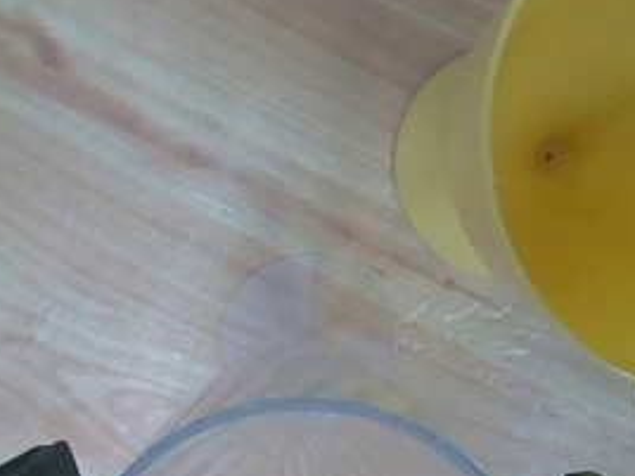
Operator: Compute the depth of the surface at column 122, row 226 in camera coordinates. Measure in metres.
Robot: 0.31
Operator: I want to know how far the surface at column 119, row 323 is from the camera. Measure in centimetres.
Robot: 31
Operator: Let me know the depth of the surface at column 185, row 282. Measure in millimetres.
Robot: 307
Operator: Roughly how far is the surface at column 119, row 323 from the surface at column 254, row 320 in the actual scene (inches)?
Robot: 2
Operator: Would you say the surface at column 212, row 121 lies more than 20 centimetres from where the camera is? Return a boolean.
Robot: true
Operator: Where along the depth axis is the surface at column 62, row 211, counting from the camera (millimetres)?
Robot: 307
